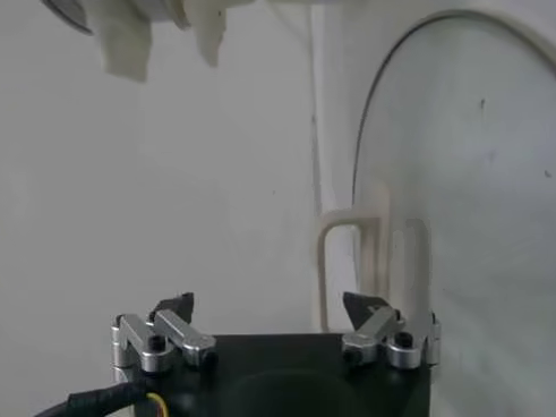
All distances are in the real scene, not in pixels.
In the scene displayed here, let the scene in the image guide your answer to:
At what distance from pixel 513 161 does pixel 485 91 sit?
36 millimetres

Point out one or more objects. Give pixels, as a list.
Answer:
- glass lid [484, 171]

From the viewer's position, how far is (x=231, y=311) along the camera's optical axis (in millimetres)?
623

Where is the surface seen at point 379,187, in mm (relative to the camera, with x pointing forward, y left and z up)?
(310, -82, 17)

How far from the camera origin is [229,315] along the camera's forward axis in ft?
2.050

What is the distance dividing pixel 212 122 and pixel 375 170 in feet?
1.055

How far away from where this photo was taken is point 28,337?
0.609m

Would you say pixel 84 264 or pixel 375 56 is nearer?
pixel 375 56

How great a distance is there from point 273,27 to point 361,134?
299 millimetres

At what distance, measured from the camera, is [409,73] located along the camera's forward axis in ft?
0.800

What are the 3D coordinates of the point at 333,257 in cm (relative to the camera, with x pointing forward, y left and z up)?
(52.9, -7.6, -6.9)

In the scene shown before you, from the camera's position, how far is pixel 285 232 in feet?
1.980

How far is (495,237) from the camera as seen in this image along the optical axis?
0.176m

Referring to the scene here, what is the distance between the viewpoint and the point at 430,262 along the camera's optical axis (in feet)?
0.784

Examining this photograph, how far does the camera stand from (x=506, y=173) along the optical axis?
16.5cm

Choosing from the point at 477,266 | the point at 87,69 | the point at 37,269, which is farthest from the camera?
the point at 37,269

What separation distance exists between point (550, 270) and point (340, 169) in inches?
12.32

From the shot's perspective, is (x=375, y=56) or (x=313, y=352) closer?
(x=313, y=352)
